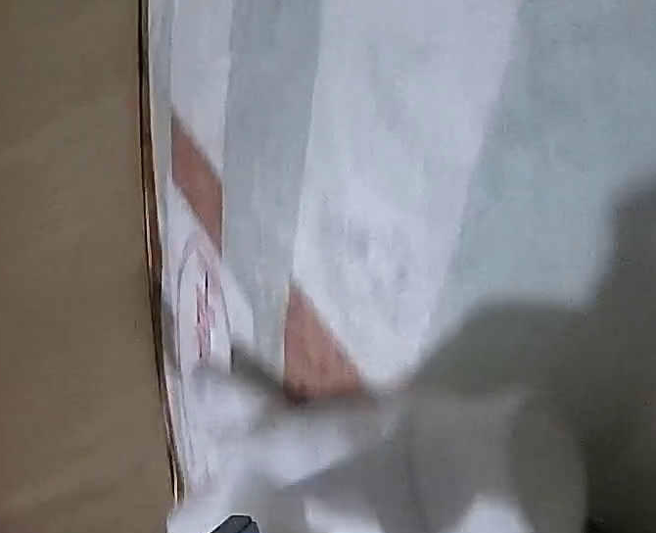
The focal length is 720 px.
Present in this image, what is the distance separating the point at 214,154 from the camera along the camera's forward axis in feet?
0.842

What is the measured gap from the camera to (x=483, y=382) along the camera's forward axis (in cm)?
14.5

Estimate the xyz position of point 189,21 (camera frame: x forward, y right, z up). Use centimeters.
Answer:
(25.0, -5.1, 8.9)

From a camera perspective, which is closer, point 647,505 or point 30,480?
point 647,505

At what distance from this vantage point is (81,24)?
1.030ft

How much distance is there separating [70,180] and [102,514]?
326 millimetres

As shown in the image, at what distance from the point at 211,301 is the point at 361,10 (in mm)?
181

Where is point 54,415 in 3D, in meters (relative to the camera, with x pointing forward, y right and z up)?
(0.468, -0.189, -0.097)

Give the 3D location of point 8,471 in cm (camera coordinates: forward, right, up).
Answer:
(47.5, -23.4, -14.0)

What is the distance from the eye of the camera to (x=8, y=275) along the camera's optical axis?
1.249ft

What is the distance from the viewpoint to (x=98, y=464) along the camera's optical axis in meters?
0.523

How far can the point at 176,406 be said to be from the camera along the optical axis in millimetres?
454

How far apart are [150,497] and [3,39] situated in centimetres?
41.4

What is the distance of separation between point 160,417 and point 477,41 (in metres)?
0.454

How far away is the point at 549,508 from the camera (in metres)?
0.108

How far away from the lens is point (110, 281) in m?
0.421

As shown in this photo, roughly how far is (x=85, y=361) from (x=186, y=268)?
16.0cm

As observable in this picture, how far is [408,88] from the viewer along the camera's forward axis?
14.2cm

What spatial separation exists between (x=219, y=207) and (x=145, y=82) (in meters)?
0.110
